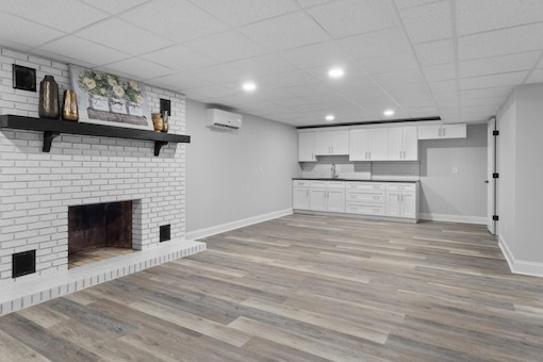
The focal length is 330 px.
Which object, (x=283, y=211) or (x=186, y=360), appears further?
(x=283, y=211)

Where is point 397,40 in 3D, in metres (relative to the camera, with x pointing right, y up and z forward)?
(1.09, 1.21, 2.77)

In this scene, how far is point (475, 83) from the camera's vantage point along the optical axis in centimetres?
391

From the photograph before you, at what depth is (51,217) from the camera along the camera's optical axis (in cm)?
349

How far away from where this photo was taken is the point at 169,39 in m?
2.84

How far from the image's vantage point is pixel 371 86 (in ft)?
14.4

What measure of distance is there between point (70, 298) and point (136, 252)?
1.28 meters

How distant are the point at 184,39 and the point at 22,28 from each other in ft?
4.21

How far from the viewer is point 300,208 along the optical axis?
869 cm

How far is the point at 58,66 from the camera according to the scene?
3.47m

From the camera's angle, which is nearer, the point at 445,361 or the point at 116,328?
the point at 445,361

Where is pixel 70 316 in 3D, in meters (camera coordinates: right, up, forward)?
(-1.67, -1.12, 2.80)

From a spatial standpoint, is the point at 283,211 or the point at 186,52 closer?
the point at 186,52

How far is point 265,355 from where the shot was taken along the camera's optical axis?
2267 mm

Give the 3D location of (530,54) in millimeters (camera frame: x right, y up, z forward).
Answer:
(2334, 1139, 2897)

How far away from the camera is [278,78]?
4.01 meters

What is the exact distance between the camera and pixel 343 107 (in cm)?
591

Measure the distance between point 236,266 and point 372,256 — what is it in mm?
1913

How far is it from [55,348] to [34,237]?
150 centimetres

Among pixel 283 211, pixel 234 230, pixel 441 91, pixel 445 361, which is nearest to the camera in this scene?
pixel 445 361

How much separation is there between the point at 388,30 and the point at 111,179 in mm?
3500

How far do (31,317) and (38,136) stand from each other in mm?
1732

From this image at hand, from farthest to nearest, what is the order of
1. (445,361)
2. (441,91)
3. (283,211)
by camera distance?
(283,211)
(441,91)
(445,361)
